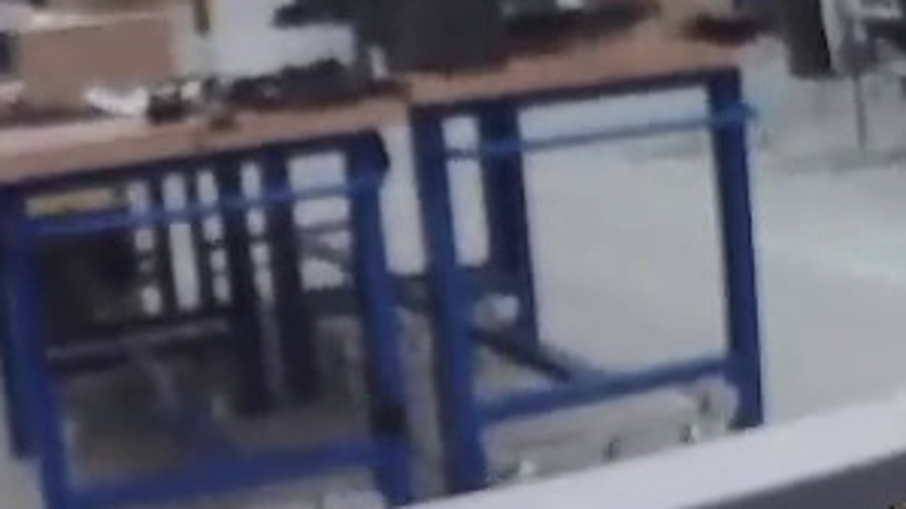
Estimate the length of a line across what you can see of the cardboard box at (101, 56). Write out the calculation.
True size ≈ 36.2 cm
Edges: (19, 60), (176, 54)
Size in the image = √((176 - 19)² + (60 - 54)²) = 157 px
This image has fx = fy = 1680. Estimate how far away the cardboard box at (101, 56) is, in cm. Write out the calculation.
Depth = focal length × true size / size in the image = 1680 × 36.2 / 157 = 387.4 cm
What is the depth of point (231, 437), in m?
4.259
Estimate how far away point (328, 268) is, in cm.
556.1
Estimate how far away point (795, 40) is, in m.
8.850
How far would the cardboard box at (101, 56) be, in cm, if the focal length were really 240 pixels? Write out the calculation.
Depth = focal length × true size / size in the image = 240 × 36.2 / 157 = 55.3 cm
